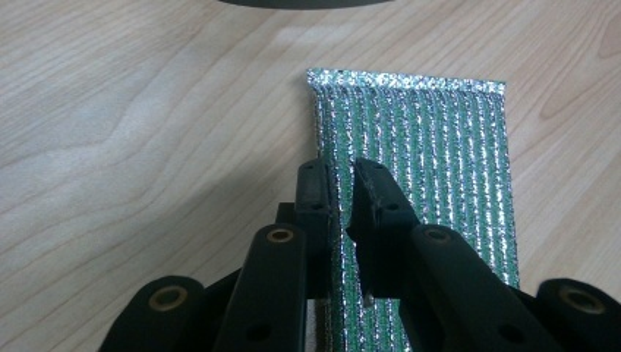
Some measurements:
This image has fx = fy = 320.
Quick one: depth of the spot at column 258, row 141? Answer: Estimated at 13.1 cm.
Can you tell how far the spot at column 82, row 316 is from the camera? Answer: 11.1 cm or so.
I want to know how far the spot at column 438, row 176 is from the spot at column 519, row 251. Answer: roughly 6.5 cm
